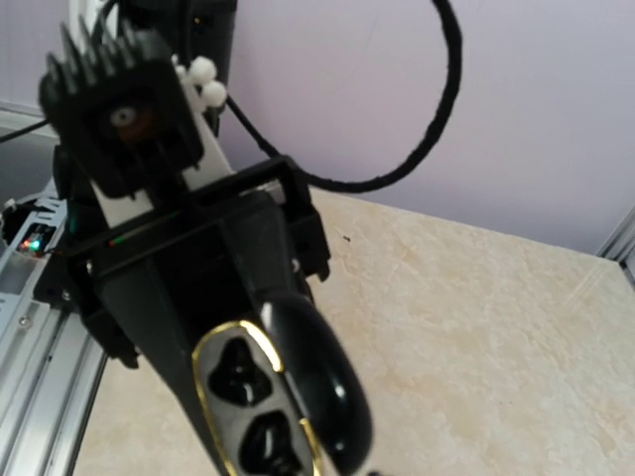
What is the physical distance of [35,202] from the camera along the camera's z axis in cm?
52.0

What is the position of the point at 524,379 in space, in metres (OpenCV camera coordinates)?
(0.233, 0.155, 0.521)

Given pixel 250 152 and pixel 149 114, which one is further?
pixel 250 152

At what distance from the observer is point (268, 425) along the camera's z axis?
0.123 metres

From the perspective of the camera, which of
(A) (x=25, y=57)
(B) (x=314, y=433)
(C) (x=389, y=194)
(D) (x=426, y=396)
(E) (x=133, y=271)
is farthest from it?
(C) (x=389, y=194)

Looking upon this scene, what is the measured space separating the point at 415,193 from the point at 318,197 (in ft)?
0.550

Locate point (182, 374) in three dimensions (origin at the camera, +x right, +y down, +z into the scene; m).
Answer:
(-0.038, 0.040, 0.143)

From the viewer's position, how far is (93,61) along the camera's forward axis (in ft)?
0.366

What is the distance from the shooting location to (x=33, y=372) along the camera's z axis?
14.90 inches

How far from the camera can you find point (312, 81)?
0.629m

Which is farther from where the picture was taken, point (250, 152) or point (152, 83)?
point (250, 152)

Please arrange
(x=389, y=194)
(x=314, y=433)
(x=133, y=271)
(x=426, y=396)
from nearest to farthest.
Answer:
1. (x=314, y=433)
2. (x=133, y=271)
3. (x=426, y=396)
4. (x=389, y=194)

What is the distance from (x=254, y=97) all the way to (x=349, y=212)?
0.640 ft

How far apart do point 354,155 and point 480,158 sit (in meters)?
0.184

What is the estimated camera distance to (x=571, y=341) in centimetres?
58.8

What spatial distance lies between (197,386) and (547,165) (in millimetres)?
711

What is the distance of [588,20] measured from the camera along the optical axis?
1.851 feet

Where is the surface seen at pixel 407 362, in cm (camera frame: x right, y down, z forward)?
(9.5, 12.5, 49.8)

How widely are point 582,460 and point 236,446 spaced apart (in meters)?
0.479

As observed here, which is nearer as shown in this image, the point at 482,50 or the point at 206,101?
the point at 206,101

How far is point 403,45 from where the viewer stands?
0.595 meters

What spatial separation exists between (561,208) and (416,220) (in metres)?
0.271

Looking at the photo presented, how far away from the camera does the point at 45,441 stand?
13.44 inches
